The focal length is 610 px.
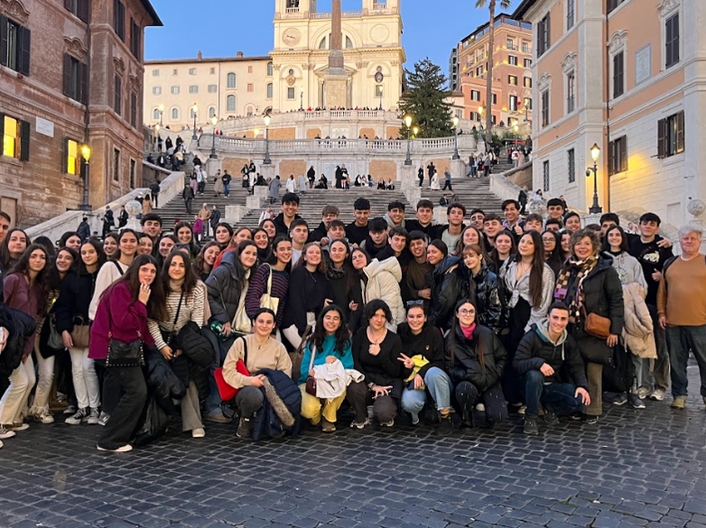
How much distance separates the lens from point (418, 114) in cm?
5661

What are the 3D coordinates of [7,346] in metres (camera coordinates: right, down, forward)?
(-3.29, 0.78, 5.85)

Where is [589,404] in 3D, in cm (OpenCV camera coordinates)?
(253, 151, 647)

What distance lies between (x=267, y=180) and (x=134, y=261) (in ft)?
112

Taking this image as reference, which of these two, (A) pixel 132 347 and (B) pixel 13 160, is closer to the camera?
(A) pixel 132 347

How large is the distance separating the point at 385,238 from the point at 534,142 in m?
30.3

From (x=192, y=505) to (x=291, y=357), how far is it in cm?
255

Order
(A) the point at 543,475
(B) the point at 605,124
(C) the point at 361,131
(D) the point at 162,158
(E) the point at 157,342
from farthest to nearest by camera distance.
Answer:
(C) the point at 361,131 > (D) the point at 162,158 > (B) the point at 605,124 > (E) the point at 157,342 > (A) the point at 543,475

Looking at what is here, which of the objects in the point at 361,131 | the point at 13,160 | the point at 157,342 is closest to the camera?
the point at 157,342

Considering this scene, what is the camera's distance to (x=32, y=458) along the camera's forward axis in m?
5.46

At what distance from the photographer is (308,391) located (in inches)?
249

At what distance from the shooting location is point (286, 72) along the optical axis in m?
79.6

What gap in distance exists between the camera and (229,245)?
7675 mm

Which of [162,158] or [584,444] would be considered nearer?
[584,444]

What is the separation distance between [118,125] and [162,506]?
30.9 metres

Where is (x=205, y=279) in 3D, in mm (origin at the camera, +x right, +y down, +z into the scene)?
(-1769, 183, 7310)

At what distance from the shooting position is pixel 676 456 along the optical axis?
17.6ft

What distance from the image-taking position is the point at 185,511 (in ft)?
14.0

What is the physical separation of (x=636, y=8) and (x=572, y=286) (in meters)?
24.2

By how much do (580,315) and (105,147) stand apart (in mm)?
28255

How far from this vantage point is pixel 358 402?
6.32 m

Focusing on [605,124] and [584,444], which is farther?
[605,124]

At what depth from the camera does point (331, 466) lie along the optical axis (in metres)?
5.22
